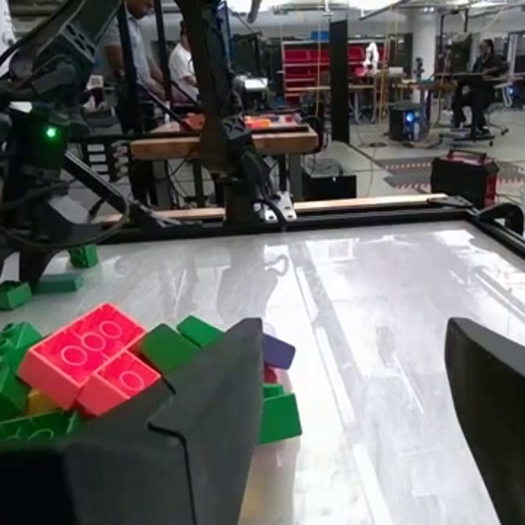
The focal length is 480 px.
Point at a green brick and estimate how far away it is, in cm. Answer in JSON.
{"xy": [168, 349], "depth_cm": 26.5}
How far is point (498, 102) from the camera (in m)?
4.49
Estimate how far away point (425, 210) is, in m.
0.81
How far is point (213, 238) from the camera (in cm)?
75.9
